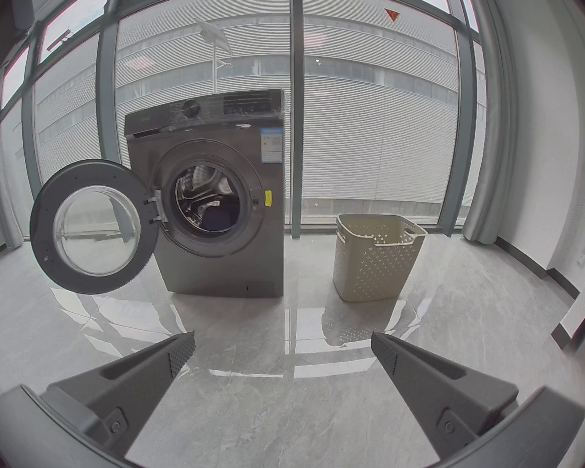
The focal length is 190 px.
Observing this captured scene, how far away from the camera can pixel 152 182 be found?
588 mm

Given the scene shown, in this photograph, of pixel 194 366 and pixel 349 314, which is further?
pixel 349 314

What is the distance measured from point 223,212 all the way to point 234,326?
462 mm

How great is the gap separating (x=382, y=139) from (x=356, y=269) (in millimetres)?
1068

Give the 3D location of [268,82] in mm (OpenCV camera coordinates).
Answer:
(-146, -1020, 1068)

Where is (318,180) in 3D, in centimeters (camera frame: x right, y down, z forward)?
(19.7, -39.5, 137.3)

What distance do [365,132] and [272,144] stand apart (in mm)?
999

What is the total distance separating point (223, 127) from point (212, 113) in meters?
0.057

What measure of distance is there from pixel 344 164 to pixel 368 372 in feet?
4.164

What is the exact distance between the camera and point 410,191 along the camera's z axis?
1482 millimetres

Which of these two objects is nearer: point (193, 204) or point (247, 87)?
point (193, 204)

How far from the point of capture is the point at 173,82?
97.4 cm

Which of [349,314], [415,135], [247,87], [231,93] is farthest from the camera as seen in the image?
[415,135]

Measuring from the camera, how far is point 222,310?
76.8 centimetres

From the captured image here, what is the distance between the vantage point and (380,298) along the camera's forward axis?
2.754 feet

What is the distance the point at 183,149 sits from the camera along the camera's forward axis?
0.549 metres

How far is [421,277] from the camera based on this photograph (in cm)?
100.0

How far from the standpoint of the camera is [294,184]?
1260 mm

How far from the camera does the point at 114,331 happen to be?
1.837 ft

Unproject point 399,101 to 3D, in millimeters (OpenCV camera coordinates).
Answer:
(800, -977, 1133)

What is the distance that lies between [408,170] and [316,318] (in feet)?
4.515

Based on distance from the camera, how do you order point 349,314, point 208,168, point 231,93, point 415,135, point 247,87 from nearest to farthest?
point 231,93
point 208,168
point 349,314
point 247,87
point 415,135
